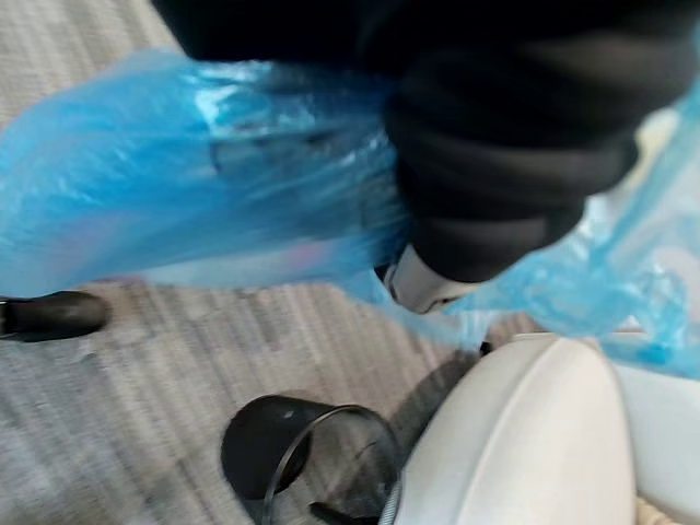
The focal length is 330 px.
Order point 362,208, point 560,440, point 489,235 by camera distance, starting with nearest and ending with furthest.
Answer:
point 489,235 → point 362,208 → point 560,440

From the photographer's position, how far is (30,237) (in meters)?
0.074

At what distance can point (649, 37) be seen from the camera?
0.040 meters

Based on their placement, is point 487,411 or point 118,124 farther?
point 487,411

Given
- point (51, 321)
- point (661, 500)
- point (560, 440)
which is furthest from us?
point (661, 500)

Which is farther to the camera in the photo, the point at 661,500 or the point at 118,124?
the point at 661,500

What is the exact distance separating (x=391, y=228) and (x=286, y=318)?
2.040 ft

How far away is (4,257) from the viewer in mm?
78

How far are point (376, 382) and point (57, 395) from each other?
23.45 inches

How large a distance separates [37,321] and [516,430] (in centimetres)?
72.5

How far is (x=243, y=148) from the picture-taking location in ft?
0.255

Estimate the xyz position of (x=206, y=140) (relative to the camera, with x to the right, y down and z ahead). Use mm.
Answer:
(-35, -30, 76)

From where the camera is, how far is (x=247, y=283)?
12.2 cm

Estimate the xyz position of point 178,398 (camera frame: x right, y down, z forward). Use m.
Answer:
(-0.303, 0.212, 0.551)

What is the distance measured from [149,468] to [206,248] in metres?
0.597

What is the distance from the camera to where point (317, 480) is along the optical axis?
678 millimetres

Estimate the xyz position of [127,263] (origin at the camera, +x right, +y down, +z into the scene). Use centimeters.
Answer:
(-6.3, -0.2, 9.0)

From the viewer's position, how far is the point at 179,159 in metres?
0.072

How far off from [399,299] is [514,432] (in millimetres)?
573

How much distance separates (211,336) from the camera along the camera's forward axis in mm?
590

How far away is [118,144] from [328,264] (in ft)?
0.208

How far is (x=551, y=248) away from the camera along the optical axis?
11.6cm

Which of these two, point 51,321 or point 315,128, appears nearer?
point 315,128
